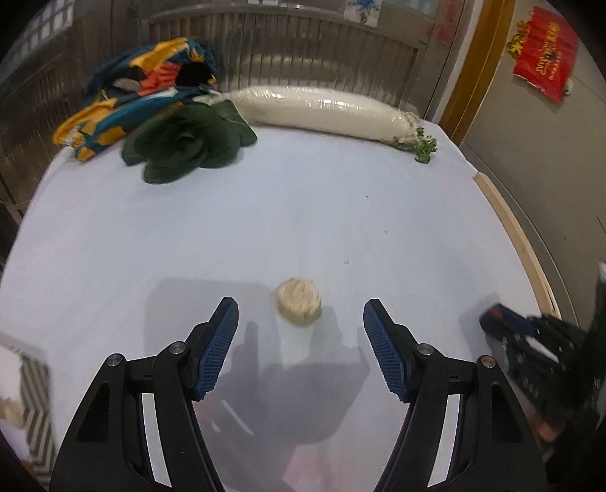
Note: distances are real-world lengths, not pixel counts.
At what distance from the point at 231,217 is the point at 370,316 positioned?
0.495 feet

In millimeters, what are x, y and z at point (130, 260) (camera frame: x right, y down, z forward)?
(-146, 11, 162)

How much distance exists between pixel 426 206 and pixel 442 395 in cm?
26.1

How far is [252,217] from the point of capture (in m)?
0.209

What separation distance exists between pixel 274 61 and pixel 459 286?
1.715ft

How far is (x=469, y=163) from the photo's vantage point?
1.277ft

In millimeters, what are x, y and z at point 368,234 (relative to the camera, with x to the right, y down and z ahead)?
(66, -13, 217)

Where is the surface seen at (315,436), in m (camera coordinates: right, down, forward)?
(0.010, 0.120, 0.112)

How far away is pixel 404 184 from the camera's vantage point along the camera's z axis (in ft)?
0.918

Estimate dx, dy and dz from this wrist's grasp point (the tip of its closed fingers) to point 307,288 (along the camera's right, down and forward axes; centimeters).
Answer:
(0.6, -0.6, 2.8)

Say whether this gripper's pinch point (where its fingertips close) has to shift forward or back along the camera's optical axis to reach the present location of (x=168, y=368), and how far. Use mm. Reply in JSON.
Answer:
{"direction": "back", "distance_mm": 70}

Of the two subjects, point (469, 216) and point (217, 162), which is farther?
point (469, 216)

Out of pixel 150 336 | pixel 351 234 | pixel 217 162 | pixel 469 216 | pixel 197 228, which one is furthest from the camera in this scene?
pixel 469 216

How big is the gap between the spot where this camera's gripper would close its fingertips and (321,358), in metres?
0.046

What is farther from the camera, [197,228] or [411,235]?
[411,235]

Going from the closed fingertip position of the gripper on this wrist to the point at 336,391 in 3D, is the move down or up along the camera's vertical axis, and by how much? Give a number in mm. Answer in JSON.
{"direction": "down", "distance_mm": 61}

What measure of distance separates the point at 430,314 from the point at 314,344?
4.21 inches

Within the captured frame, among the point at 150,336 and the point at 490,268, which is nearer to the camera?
the point at 150,336

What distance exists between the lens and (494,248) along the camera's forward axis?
243mm

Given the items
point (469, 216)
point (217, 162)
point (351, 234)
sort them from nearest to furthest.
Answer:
point (351, 234), point (217, 162), point (469, 216)

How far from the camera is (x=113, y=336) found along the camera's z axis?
12.3 centimetres

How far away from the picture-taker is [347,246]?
0.205 m

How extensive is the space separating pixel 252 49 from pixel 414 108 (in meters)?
0.441

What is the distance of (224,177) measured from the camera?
0.235 meters

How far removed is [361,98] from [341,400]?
14.59 inches

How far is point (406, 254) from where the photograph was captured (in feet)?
0.688

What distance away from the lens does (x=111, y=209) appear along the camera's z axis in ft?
0.620
